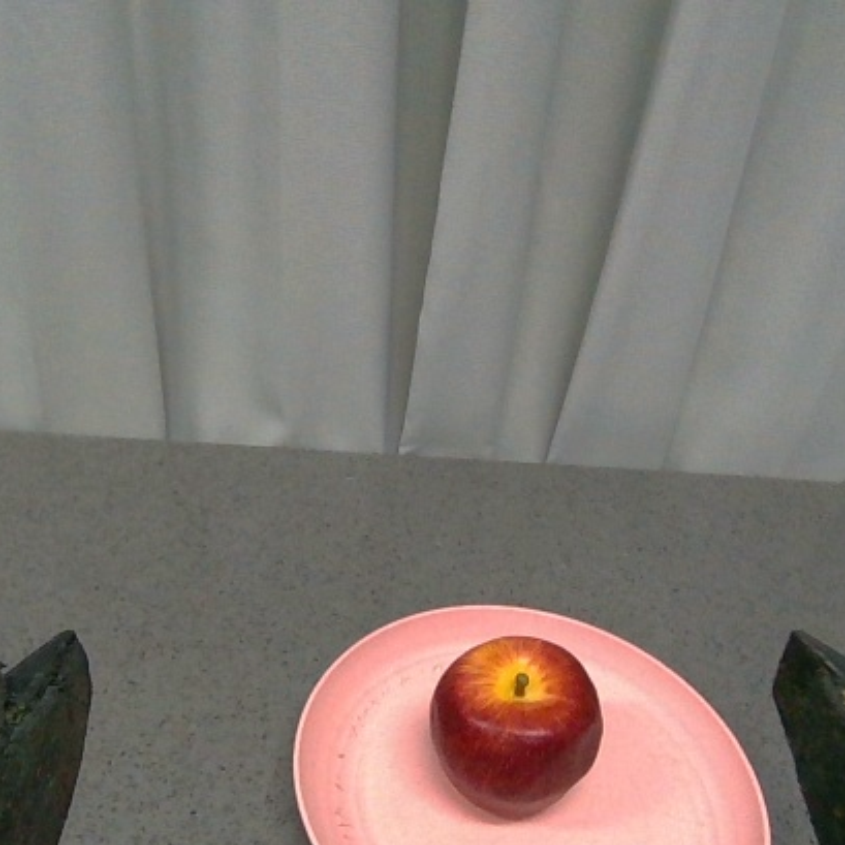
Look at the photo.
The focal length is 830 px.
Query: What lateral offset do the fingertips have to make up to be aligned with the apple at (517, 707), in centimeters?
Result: That's 6.7 cm to the right.
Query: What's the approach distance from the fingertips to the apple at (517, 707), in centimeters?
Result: Something like 19.8 cm.
